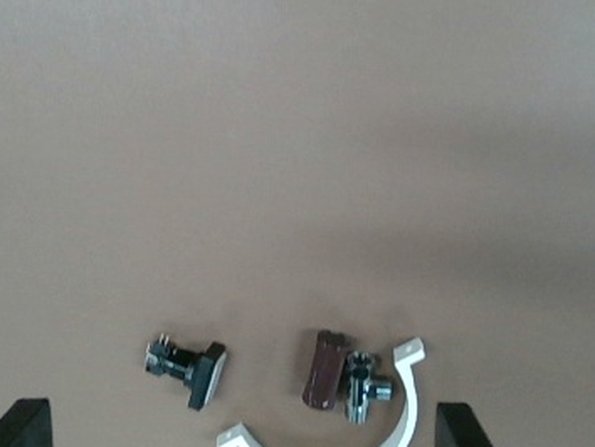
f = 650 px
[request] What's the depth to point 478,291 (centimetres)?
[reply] It's 55.0 centimetres away.
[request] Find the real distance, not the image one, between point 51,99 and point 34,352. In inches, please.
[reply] Around 8.8 inches, point to point.
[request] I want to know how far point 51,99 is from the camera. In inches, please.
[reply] Around 20.3 inches.
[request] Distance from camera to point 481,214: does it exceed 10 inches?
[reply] Yes.
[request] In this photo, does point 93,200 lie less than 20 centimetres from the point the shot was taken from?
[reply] No.
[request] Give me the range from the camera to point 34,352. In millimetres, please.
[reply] 574 millimetres.
